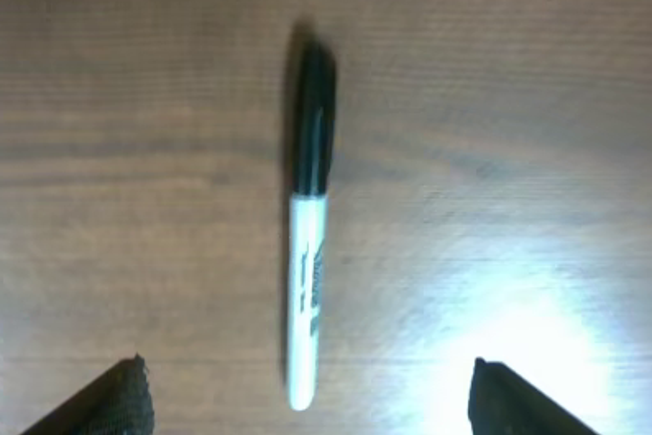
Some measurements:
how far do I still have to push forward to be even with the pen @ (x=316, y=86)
10cm
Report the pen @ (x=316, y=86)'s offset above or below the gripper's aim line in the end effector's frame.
3cm up
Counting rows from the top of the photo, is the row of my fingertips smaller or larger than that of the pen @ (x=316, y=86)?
larger
